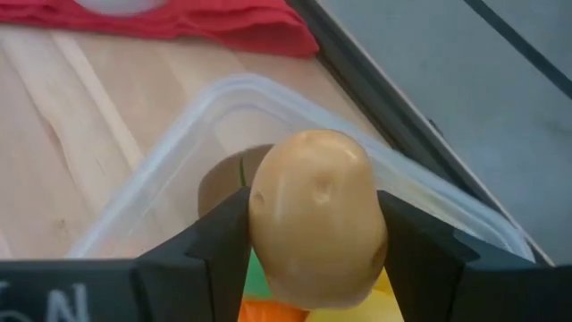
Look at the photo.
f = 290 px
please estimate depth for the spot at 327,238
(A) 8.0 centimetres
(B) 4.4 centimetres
A

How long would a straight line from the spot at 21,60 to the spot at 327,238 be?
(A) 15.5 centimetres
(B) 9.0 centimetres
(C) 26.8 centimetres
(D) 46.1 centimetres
C

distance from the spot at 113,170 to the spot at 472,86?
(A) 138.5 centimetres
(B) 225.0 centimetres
A

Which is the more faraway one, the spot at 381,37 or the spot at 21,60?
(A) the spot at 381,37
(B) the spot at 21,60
A

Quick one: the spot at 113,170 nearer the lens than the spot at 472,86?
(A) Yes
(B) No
A

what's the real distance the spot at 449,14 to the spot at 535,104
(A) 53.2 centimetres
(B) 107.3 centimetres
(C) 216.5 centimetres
A

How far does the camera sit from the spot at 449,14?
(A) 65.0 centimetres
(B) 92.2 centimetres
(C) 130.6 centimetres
C

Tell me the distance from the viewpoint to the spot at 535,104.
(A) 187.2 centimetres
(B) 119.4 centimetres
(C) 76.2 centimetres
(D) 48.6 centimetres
B

